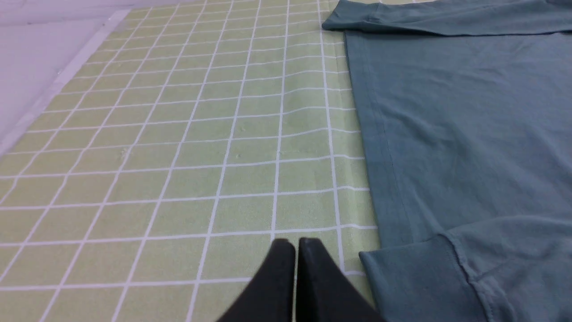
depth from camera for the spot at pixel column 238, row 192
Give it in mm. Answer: Approximately 323 mm
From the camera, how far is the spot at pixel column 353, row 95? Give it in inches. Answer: Approximately 16.3 in
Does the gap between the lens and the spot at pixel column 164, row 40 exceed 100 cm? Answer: No
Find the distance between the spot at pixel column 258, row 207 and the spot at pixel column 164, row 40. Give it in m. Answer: Approximately 0.374 m
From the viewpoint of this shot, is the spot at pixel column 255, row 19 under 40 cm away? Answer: No
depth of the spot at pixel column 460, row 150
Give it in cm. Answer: Approximately 33.3 cm
